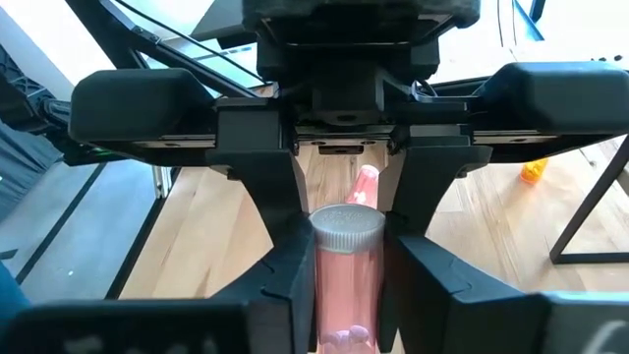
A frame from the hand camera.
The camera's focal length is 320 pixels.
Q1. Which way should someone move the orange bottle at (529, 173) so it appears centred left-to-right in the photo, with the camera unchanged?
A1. left

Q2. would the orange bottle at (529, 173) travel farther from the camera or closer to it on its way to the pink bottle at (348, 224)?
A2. closer

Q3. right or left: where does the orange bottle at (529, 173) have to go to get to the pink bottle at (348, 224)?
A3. left

